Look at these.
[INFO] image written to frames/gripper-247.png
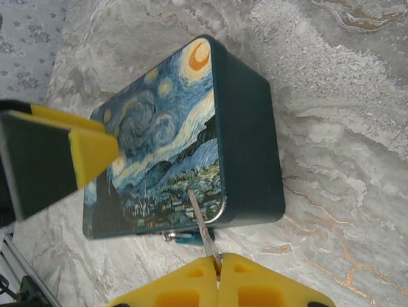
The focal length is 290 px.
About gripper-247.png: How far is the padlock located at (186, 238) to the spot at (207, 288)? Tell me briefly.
Around 0.195 metres.
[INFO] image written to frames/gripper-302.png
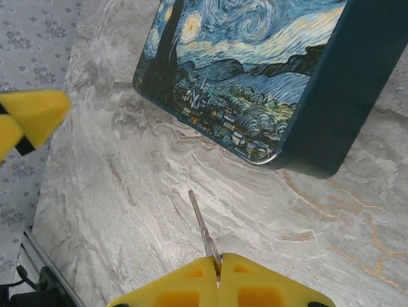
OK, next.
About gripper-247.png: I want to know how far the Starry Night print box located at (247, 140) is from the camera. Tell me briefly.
0.190 metres from the camera.
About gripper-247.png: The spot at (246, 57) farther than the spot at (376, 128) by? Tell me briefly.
About 0.090 metres further away.
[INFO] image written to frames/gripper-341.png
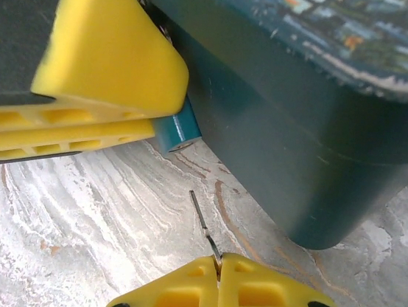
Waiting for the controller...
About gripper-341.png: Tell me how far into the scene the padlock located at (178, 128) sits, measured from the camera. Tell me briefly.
About 0.087 metres.
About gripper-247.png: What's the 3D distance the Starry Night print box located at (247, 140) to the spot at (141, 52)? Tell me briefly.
About 0.279 metres, straight-line.
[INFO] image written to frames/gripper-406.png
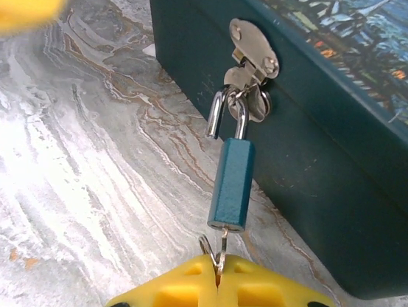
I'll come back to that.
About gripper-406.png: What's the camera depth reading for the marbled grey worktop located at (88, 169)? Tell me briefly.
Maybe 0.133 metres.
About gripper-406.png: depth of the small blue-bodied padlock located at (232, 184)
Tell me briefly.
Approximately 0.079 metres.
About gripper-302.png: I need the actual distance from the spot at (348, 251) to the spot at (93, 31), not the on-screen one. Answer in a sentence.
That's roughly 0.609 metres.
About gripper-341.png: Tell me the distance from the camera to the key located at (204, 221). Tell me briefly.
Roughly 0.130 metres from the viewpoint.
